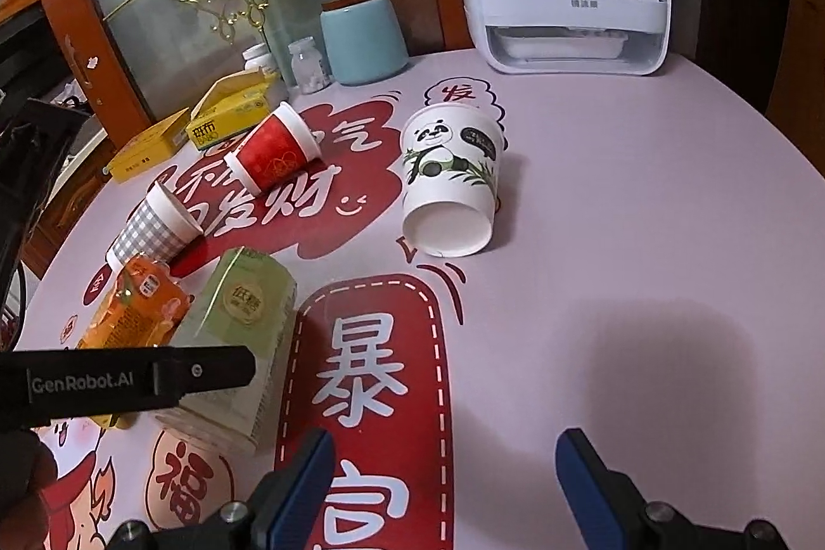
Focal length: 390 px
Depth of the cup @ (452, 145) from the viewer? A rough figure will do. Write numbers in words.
twenty-one centimetres

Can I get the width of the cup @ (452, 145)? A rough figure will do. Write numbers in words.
five centimetres

